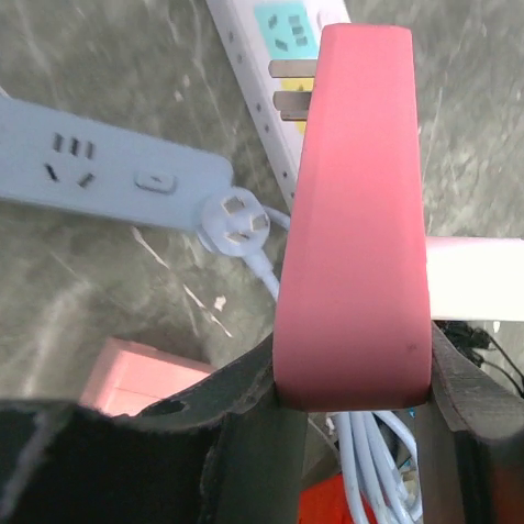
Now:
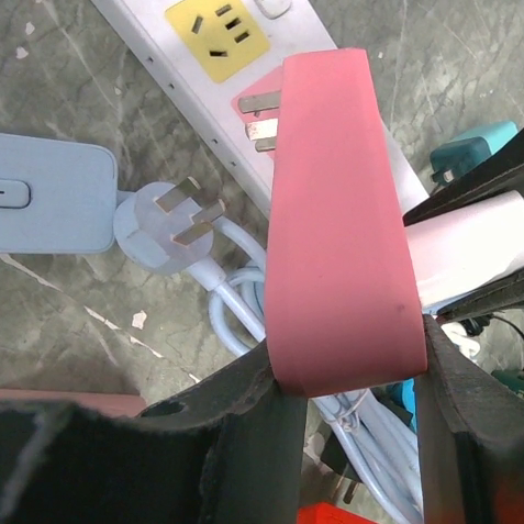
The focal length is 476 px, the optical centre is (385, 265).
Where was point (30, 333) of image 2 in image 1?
[142, 298]
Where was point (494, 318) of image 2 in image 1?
[492, 355]
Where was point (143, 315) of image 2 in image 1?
[223, 300]
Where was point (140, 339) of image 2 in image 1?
[218, 319]
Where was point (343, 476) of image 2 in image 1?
hidden
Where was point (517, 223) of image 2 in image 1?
moved
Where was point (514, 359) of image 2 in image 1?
hidden
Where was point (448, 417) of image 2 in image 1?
on the gripper
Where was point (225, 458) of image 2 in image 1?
on the gripper
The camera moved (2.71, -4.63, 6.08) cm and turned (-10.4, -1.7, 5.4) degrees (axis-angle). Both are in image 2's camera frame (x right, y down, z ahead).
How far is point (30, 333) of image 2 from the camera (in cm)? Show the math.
In image 1: (142, 298)
Lens distortion: too large to triangulate
Depth by eye ≈ 20.1 cm
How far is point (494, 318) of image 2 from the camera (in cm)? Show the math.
In image 1: (492, 355)
Lens distortion: small
Without the rotation = (492, 355) rotated by (10.4, 1.7, -5.4) degrees = (509, 257)
Disparity in y = 257 - 318 = -61 px
Pixels from centre = 257 - 265 = -8 px
Depth = (focal length * move down - pixels from centre * move ahead) / disparity = (476 * (-4.63) - (-8) * 6.08) / (-61) = (-2203.88 - (-48.64)) / (-61) = -2155.24 / (-61) = 35.3 cm
